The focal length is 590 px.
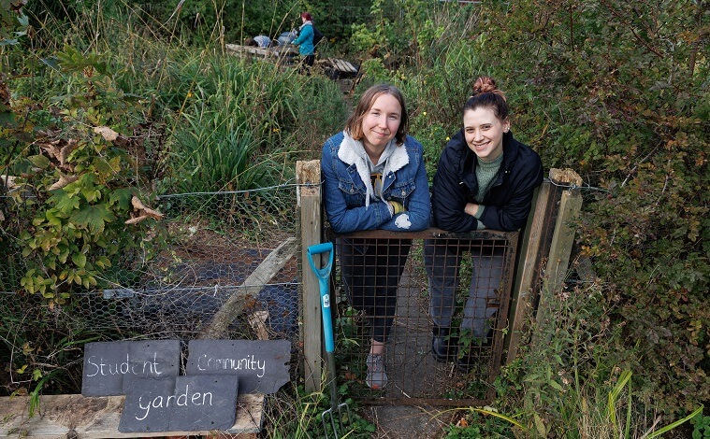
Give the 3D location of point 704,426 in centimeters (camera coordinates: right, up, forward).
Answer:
(165, -98, 278)

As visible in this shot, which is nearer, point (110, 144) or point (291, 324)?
point (110, 144)

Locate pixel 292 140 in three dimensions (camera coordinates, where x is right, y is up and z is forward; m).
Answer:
(-0.64, 0.81, 6.05)

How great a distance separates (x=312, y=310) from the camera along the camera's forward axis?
2994 mm

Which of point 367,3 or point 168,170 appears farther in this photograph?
point 367,3

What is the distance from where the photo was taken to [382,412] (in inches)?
129

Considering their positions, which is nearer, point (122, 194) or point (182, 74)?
point (122, 194)

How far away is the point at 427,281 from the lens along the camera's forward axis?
4.33 metres

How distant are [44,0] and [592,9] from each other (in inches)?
323

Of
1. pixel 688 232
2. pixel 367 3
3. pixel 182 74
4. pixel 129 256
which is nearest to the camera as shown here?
pixel 688 232

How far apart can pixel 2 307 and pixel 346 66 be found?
27.6ft

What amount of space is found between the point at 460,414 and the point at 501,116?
1.64 m

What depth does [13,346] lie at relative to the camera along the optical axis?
2896 millimetres

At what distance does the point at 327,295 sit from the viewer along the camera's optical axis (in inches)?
113

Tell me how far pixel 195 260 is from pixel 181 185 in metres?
1.24

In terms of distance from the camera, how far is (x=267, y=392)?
118 inches

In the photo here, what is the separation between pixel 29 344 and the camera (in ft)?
9.84

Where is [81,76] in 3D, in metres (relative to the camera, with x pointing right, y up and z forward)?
(-1.36, 0.71, 2.93)

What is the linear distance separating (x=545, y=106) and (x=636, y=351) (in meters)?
1.38

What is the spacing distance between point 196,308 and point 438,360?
1.40m

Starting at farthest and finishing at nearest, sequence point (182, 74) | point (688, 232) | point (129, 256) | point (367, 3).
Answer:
point (367, 3) → point (182, 74) → point (129, 256) → point (688, 232)

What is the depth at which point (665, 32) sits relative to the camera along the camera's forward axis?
269 centimetres

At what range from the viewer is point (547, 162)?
331 centimetres
